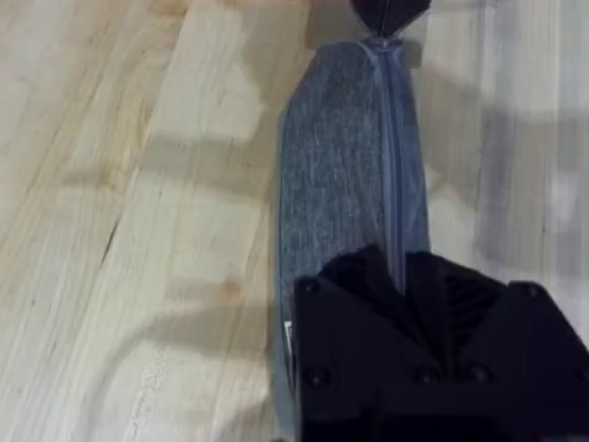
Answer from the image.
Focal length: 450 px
How far away does pixel 21,186 sit from the point where this was shot, in metres? Tell me briefly.
Estimated at 0.296 metres.
What's the distance between pixel 210,248 and pixel 33,274, in metres? Tell me briefly.
Straight line: 0.112 metres.
How far does the camera sit from pixel 3,307, in metres? Tell me briefly.
The depth is 0.269 metres.
How far does pixel 33,274 lie from the point of view of this shot, in metres? Tell me briefly.
That's 0.277 metres.
camera to pixel 210,248 distance pls
I need it in metres. Tell me briefly.
I'd say 0.284 metres.
